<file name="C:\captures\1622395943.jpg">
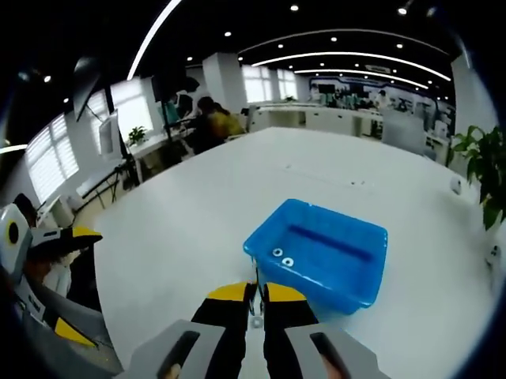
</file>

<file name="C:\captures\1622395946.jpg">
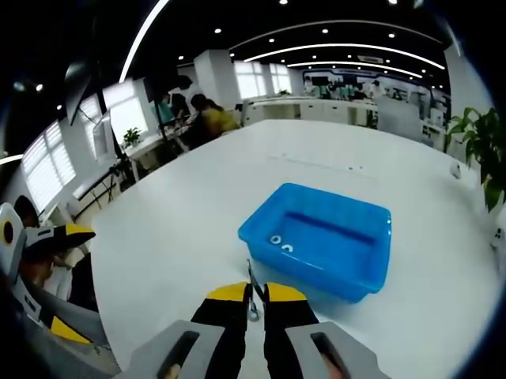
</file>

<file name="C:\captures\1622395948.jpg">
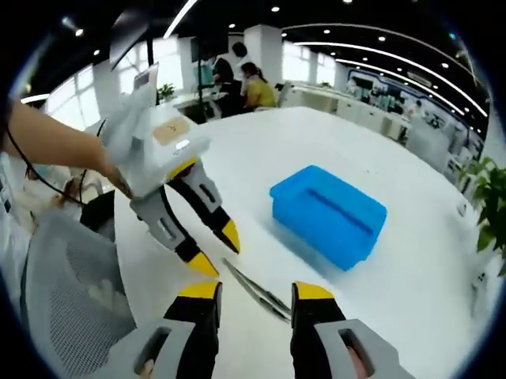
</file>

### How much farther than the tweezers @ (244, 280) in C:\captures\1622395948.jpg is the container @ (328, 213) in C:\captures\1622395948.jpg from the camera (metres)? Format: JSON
{"result_m": 0.079}

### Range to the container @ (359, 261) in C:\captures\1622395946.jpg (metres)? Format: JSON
{"result_m": 0.177}

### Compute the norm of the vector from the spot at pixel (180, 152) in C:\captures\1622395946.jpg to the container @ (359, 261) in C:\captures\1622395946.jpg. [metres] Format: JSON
{"result_m": 2.463}

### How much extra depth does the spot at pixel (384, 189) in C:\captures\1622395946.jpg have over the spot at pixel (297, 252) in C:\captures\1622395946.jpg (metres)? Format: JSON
{"result_m": 0.072}

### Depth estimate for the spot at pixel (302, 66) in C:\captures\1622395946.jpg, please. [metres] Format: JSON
{"result_m": 4.357}

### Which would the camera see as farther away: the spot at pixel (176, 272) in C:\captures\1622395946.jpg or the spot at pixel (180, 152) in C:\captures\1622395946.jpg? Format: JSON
{"result": "spot at pixel (180, 152) in C:\\captures\\1622395946.jpg"}

